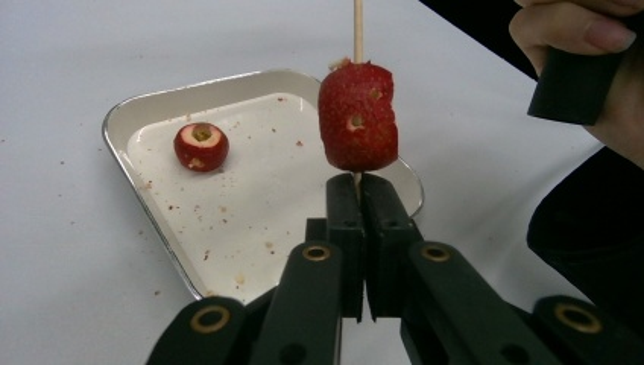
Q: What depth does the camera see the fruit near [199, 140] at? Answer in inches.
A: about 7.5 inches
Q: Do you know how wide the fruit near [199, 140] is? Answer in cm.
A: about 2.8 centimeters
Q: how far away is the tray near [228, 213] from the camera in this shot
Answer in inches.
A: about 7.0 inches
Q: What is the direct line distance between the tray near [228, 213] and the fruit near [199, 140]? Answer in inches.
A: about 1.8 inches
